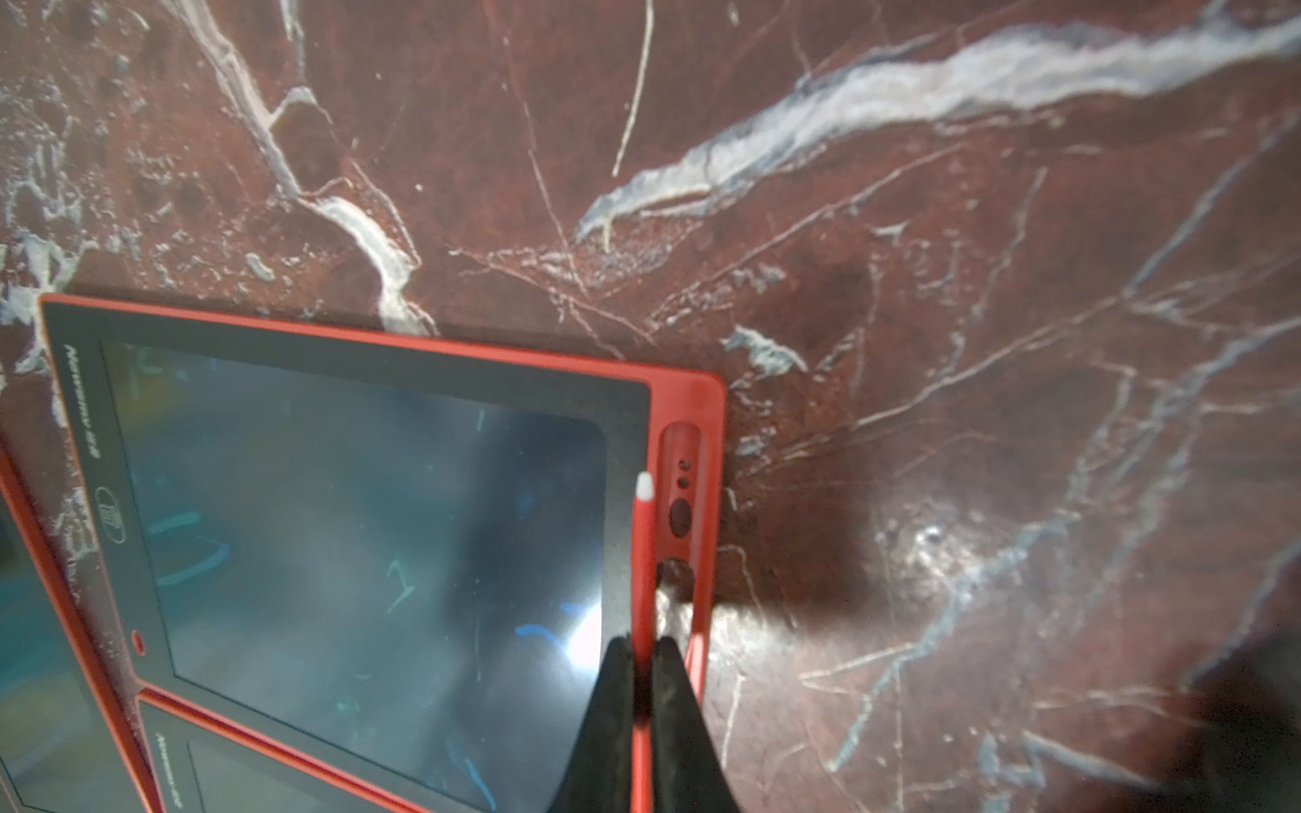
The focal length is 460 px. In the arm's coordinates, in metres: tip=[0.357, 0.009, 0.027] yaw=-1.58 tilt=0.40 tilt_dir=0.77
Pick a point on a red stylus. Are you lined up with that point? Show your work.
Red stylus: at (642, 536)
Spot straight below the gripper: (657, 621)
Error right in the picture ≈ 0.000 m
Error up in the picture ≈ 0.025 m
Picture right, in the arm's axes = (cos(yaw), sin(yaw)) = (cos(-1.58), sin(-1.58)) = (-0.009, -1.000)
Picture up, in the arm's axes = (-sin(yaw), cos(yaw)) = (1.000, -0.009)
Move = error right * picture right + error up * picture up = 0.000 * (-0.009, -1.000) + 0.025 * (1.000, -0.009) = (0.025, 0.000) m
Goal = tip + move = (0.357, 0.009) + (0.025, 0.000) = (0.382, 0.009) m
Length of the move = sqrt(0.025^2 + 0.000^2) = 0.025 m
Lined up (within 0.02 m)? 0.025 >= 0.02, so no
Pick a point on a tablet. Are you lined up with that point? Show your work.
Tablet: at (352, 493)
Spot straight below the gripper: (657, 621)
Error right in the picture ≈ -0.087 m
Error up in the picture ≈ 0.019 m
Picture right, in the arm's axes = (cos(yaw), sin(yaw)) = (cos(-1.58), sin(-1.58)) = (-0.009, -1.000)
Picture up, in the arm's axes = (-sin(yaw), cos(yaw)) = (1.000, -0.009)
Move = error right * picture right + error up * picture up = -0.087 * (-0.009, -1.000) + 0.019 * (1.000, -0.009) = (0.020, 0.087) m
Goal = tip + move = (0.357, 0.009) + (0.020, 0.087) = (0.377, 0.096) m
Length of the move = sqrt(0.020^2 + 0.087^2) = 0.089 m
Lined up (within 0.02 m)? 0.089 >= 0.02, so no
